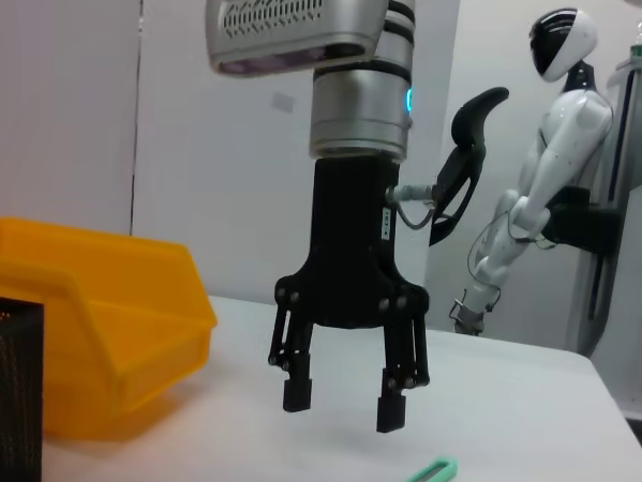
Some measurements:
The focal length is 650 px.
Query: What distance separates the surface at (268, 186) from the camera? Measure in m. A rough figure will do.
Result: 0.84
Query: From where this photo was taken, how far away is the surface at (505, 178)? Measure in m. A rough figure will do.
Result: 2.41
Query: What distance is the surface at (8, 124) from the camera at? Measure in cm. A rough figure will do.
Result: 63
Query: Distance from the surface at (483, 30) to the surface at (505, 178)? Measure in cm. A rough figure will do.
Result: 53
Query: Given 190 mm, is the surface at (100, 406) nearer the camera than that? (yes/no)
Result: No
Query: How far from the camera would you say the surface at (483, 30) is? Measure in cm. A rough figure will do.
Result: 234
